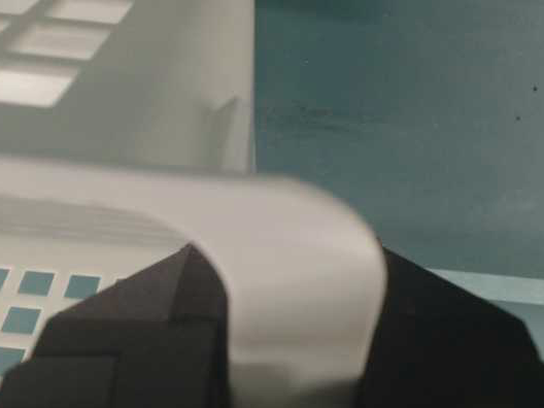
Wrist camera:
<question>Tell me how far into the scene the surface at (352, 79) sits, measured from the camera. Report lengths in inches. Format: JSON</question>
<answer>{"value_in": 7.6}</answer>
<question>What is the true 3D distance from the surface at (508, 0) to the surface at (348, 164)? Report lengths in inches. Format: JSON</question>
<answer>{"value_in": 2.6}</answer>
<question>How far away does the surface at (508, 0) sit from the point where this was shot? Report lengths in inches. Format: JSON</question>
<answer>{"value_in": 7.0}</answer>
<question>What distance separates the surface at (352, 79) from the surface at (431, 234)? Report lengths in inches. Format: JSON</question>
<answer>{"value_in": 2.6}</answer>
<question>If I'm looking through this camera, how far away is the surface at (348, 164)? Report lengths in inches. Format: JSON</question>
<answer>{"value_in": 8.3}</answer>
